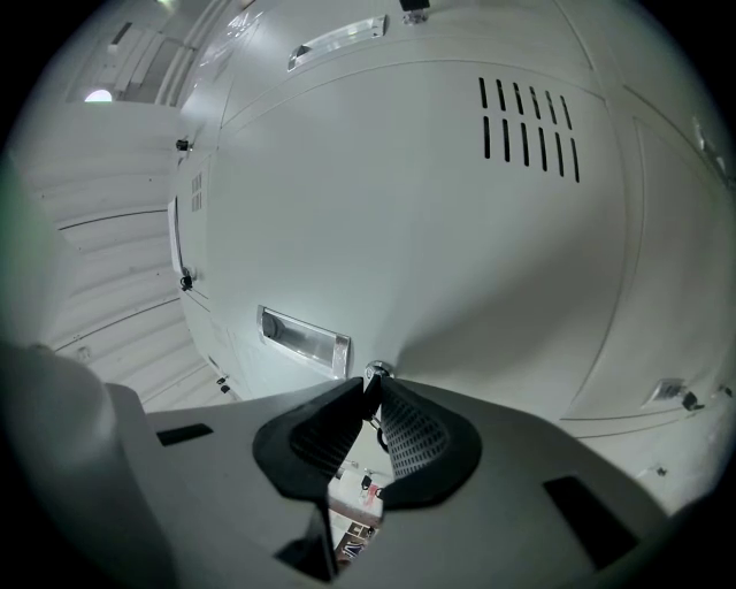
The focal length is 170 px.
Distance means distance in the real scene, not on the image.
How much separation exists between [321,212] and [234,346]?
1.036ft

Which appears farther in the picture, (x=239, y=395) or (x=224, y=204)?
(x=239, y=395)

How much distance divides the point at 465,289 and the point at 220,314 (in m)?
0.372

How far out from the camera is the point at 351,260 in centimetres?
11.4

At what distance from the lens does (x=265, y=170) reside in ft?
0.412

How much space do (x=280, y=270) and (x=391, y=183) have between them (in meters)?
0.118

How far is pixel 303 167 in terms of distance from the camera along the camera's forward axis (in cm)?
11.0

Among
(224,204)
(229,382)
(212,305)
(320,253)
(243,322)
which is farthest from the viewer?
(229,382)

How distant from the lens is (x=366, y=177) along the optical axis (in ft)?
0.314

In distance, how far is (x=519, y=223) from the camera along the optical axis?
70mm

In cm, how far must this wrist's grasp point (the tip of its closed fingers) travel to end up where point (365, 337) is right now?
2.9

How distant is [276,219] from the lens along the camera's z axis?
0.436ft

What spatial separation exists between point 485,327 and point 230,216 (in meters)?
0.272

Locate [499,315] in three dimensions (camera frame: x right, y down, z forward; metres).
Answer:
(0.073, 0.012, 0.085)

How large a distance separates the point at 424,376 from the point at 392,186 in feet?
0.416

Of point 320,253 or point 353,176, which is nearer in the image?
point 353,176

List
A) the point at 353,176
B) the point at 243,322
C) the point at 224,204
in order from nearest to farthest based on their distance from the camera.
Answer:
the point at 353,176 → the point at 224,204 → the point at 243,322

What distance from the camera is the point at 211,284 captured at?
24.5 centimetres

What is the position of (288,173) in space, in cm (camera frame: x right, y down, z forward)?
(-6.8, -9.9, 11.7)

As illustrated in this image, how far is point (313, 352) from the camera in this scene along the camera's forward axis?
0.486 feet

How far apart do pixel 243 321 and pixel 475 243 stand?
0.280 metres

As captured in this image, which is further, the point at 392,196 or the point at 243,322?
the point at 243,322

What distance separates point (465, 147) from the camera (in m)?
0.070

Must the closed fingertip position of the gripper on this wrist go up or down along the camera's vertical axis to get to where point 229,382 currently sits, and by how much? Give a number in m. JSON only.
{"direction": "down", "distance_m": 0.197}

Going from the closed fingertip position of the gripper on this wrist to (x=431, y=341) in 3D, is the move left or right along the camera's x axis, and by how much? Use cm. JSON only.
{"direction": "right", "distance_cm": 4.6}

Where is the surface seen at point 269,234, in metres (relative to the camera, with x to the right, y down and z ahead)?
(-0.093, -0.055, 0.141)

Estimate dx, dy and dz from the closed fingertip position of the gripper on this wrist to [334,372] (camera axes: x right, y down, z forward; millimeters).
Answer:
(-26, 15, 36)
